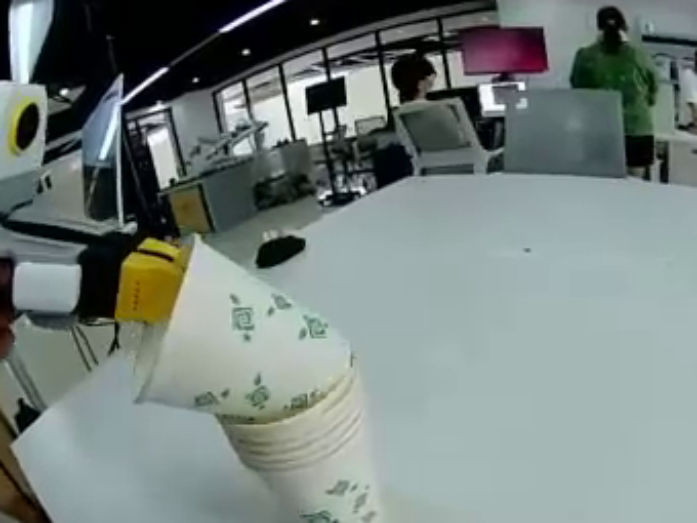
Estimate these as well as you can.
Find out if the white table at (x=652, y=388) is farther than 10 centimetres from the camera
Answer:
yes
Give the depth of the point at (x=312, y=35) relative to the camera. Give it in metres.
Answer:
5.716 metres
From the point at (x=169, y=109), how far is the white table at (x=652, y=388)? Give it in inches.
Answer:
275.8 inches
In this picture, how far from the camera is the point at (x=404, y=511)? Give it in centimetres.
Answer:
22.8 centimetres
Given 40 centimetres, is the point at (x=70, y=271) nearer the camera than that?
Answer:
yes
